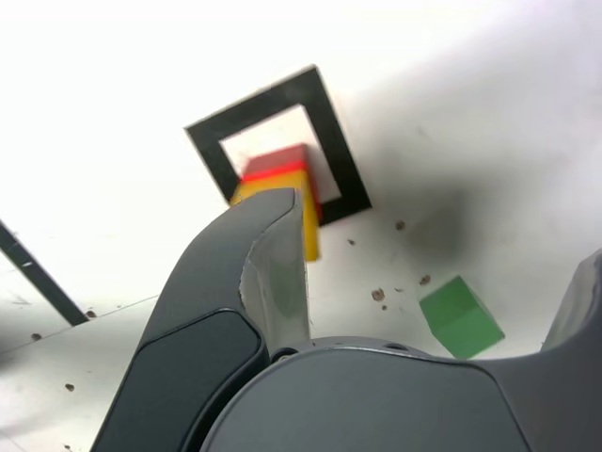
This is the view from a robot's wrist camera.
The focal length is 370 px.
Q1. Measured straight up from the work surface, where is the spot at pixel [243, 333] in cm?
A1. 20

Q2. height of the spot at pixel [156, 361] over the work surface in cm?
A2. 20

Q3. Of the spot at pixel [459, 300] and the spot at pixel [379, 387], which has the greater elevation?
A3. spot at pixel [379, 387]

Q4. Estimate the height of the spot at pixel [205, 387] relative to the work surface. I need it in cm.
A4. 21

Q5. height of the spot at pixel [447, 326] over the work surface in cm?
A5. 4

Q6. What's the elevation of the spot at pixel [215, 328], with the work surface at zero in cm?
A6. 20

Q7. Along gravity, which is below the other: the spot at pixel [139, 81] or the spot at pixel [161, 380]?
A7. spot at pixel [139, 81]

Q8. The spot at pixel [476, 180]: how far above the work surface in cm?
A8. 0

